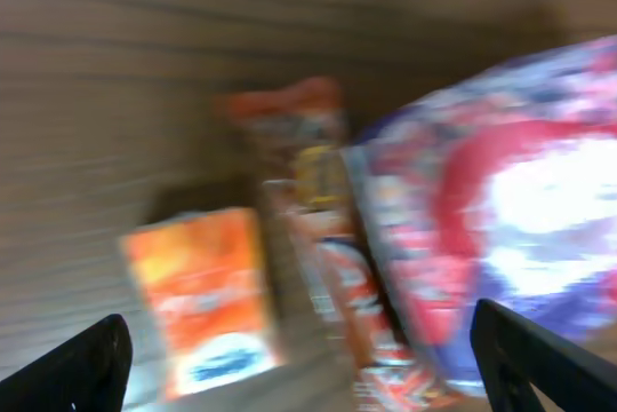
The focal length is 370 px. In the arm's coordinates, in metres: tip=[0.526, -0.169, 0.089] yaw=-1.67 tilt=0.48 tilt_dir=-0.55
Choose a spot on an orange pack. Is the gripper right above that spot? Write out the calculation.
Orange pack: at (195, 259)
Going straight down, the gripper lands at: (261, 293)
Error right in the image ~ -0.026 m
Error up in the image ~ 0.015 m
Image right, in the arm's axes = (cos(yaw), sin(yaw)) = (cos(-1.67), sin(-1.67)) = (-0.099, -0.995)
Image up, in the arm's axes = (-sin(yaw), cos(yaw)) = (0.995, -0.099)
Move = error right * image right + error up * image up = -0.026 * (-0.099, -0.995) + 0.015 * (0.995, -0.099) = (0.017, 0.024) m
New position = tip + move = (0.526, -0.169) + (0.017, 0.024) = (0.543, -0.145) m
Distance to move = sqrt(0.017**2 + 0.024**2) = 0.029 m
Lined up (within 0.02 m)? 0.029 >= 0.02, so no
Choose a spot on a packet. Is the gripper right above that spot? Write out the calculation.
Packet: at (507, 221)
Going straight down, the gripper lands at: (261, 293)
Error right in the image ~ 0.093 m
Error up in the image ~ 0.029 m
Image right, in the arm's axes = (cos(yaw), sin(yaw)) = (cos(-1.67), sin(-1.67)) = (-0.099, -0.995)
Image up, in the arm's axes = (-sin(yaw), cos(yaw)) = (0.995, -0.099)
Move = error right * image right + error up * image up = 0.093 * (-0.099, -0.995) + 0.029 * (0.995, -0.099) = (0.020, -0.095) m
New position = tip + move = (0.526, -0.169) + (0.020, -0.095) = (0.546, -0.264) m
Distance to move = sqrt(0.020**2 + (-0.095)**2) = 0.097 m
Lined up (within 0.02 m)? 0.097 >= 0.02, so no
